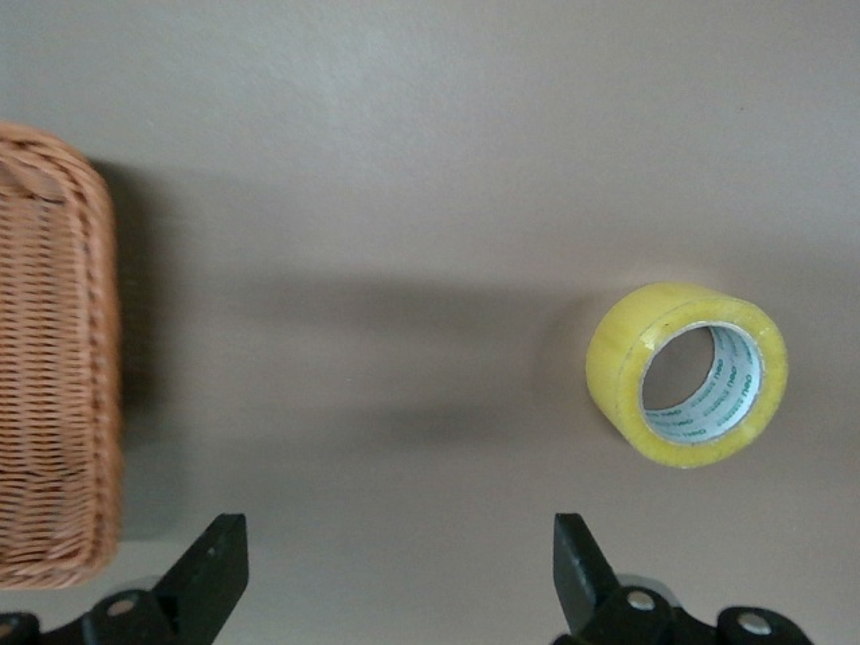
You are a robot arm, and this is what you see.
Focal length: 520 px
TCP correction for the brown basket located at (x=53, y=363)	21.6 cm to the left, 2.9 cm up
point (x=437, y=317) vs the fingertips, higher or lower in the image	higher
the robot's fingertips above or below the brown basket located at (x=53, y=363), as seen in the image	below
